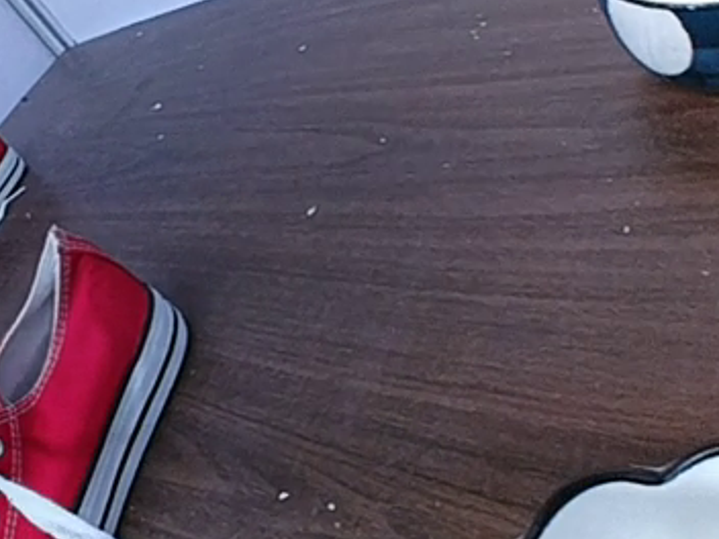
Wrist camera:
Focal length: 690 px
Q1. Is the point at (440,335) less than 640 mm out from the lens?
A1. yes

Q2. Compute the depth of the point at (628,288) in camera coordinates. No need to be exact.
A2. 235 mm

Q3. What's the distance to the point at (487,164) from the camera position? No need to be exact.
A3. 310 mm

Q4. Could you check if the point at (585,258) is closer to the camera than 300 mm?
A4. yes

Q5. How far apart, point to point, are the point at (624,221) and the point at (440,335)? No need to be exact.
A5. 84 mm

